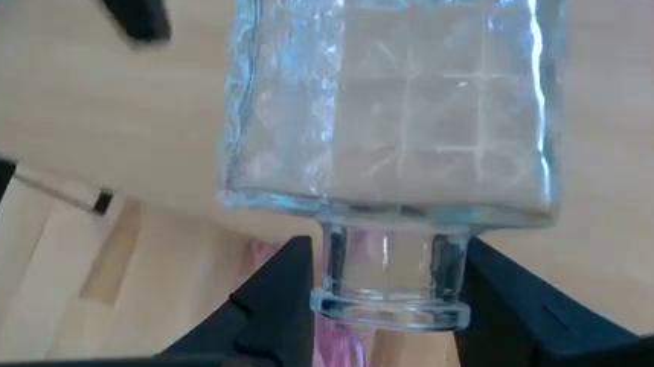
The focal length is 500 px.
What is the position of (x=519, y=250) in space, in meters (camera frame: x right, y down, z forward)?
(0.065, 0.023, 0.168)

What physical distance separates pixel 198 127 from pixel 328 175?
0.478 feet

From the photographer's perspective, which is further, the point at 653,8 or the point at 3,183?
the point at 3,183

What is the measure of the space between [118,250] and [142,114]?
0.18 m

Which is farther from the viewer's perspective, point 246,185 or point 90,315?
point 90,315

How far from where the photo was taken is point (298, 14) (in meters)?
0.08

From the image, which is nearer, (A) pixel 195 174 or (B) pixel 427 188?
(B) pixel 427 188

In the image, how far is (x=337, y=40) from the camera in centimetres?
8.1

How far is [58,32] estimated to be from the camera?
0.25 metres

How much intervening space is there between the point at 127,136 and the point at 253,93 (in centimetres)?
15.5

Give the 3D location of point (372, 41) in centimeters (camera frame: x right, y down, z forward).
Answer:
(0.7, -2.3, 8.0)

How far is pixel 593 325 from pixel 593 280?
0.351 ft

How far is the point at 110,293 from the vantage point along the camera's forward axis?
0.35m

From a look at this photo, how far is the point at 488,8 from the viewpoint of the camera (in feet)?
0.26

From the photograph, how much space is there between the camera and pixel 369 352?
304mm

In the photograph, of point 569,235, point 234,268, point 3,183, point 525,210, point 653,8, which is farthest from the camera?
point 3,183

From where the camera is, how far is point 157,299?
0.35m

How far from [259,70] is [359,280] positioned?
39mm

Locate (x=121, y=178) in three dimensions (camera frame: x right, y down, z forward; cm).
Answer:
(-8.7, -0.2, 21.0)

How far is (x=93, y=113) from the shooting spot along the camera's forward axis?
0.743 ft

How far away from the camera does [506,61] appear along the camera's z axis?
7.8 centimetres

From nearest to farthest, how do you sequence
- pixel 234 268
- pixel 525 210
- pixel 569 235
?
pixel 525 210 < pixel 569 235 < pixel 234 268

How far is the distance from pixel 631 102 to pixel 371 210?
146 millimetres
